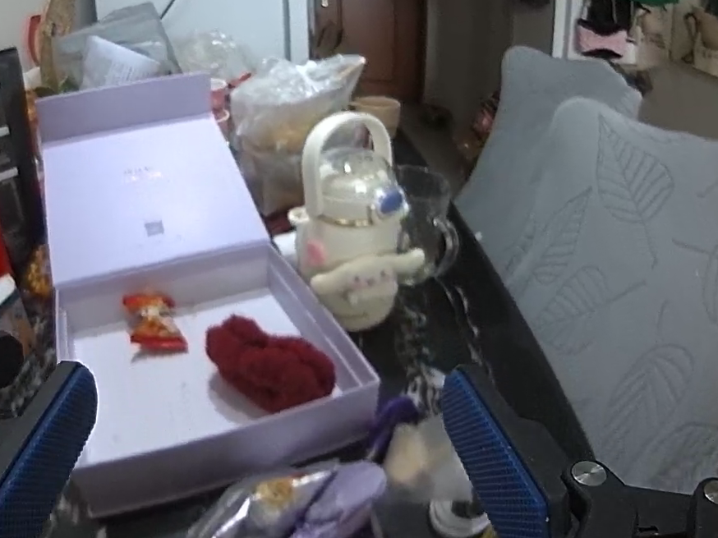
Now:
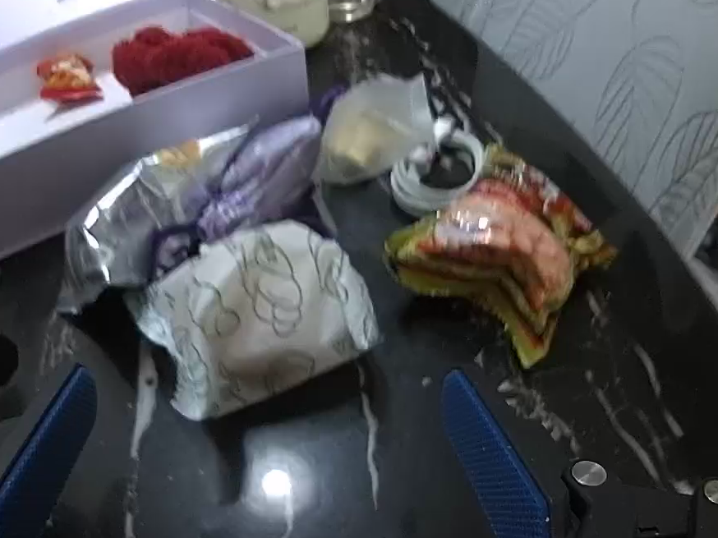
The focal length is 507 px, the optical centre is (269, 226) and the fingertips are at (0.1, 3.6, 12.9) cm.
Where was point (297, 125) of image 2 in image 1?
[370, 478]
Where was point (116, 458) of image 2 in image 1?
out of view
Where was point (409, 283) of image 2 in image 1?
out of view
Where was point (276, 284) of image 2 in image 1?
out of view
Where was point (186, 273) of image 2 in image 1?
out of view
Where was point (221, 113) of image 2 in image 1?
[305, 435]
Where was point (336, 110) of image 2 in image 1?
[396, 438]
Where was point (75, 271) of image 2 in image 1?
out of view
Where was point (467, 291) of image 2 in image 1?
out of view
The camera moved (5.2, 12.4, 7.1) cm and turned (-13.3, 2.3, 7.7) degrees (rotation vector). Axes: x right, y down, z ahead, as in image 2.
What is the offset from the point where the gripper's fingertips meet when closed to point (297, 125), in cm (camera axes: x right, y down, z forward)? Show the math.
In image 1: (370, 478)
Lens distortion: too large to triangulate
Depth ≈ 23.6 cm
Right of the camera = (x − centre x) × depth ÷ focal length = (297 − 269) × 23.6 ÷ 507 = 1.3 cm
Down from the camera = (y − centre y) × depth ÷ focal length = (125 − 226) × 23.6 ÷ 507 = -4.7 cm
From the fingertips = (right, down, depth) − fingertips = (1.3, -4.7, 23.6) − (0.1, 3.6, 12.9) = (1.2, -8.3, 10.7) cm
Would closing now pinch that exact spot? no
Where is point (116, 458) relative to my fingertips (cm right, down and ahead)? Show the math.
In image 1: out of view, so can't triangulate
Depth ≈ 16.9 cm
Right of the camera ≈ -5.7 cm
Down from the camera ≈ 8.7 cm
From the fingertips = (right, down, depth) − fingertips = (-5.7, 8.7, 16.9) − (0.1, 3.6, 12.9) = (-5.8, 5.1, 4.0) cm
Would closing now pinch that exact spot? no
